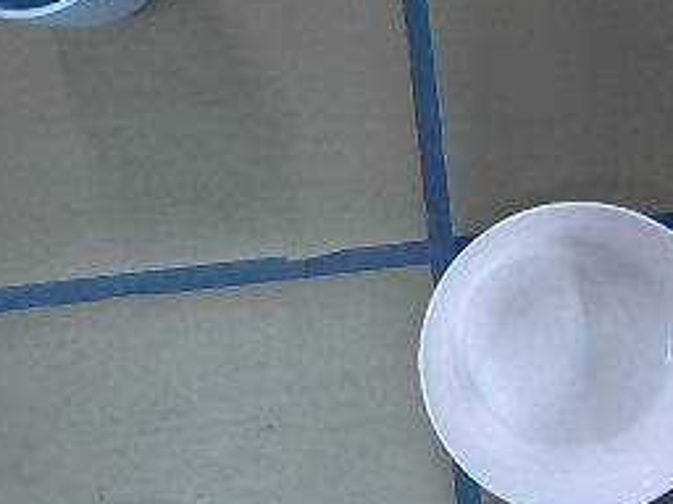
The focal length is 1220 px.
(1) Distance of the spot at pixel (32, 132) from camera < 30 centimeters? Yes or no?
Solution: no
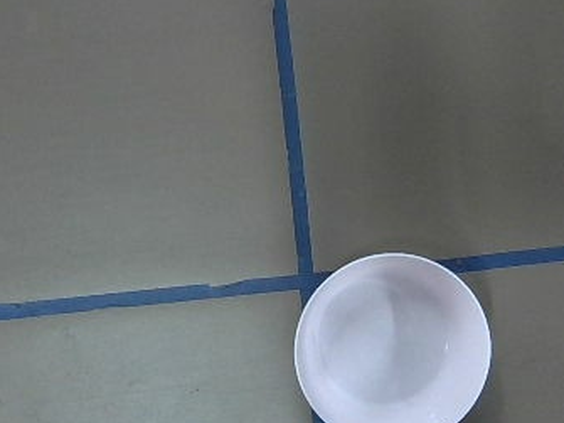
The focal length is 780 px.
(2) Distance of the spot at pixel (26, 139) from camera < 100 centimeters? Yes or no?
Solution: yes
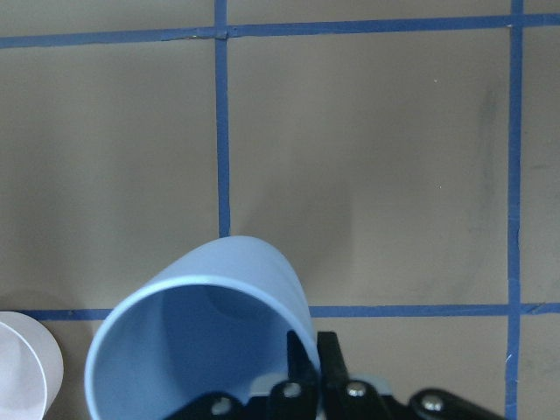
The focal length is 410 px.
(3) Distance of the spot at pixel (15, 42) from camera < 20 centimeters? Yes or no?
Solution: no
